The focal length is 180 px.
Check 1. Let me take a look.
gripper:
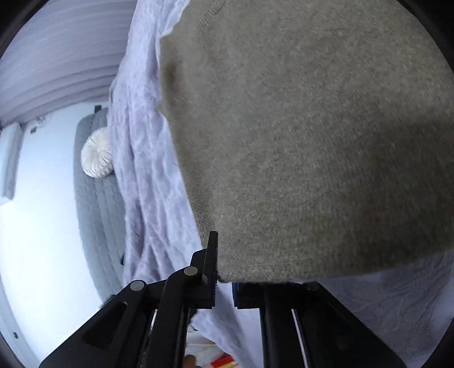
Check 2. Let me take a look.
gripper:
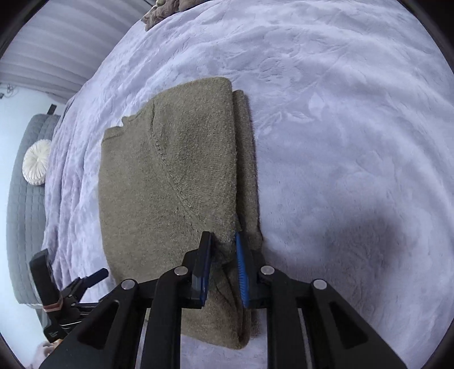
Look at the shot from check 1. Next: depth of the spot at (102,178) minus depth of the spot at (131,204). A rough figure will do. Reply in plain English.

The depth gap between the spot at (131,204) and the farther spot at (102,178) is 36 centimetres.

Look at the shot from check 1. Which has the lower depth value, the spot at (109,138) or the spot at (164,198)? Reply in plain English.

From the camera's viewpoint, the closer of the spot at (109,138) and the spot at (164,198) is the spot at (164,198).

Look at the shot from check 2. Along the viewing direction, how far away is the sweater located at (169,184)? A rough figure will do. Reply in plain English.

Measured from the camera, the sweater located at (169,184) is 17 centimetres away.

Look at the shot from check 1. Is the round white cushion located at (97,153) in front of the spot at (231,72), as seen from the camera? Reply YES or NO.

NO

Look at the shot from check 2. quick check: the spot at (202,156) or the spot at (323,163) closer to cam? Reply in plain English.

When the spot at (202,156) and the spot at (323,163) are compared by distance to the camera, the closer is the spot at (323,163).

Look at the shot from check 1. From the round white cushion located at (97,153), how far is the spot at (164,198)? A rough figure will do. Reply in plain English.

Between the round white cushion located at (97,153) and the spot at (164,198), the distance is 94 centimetres.

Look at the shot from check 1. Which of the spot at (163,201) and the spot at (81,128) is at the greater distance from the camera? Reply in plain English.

Between the spot at (163,201) and the spot at (81,128), the object deeper in the scene is the spot at (81,128).

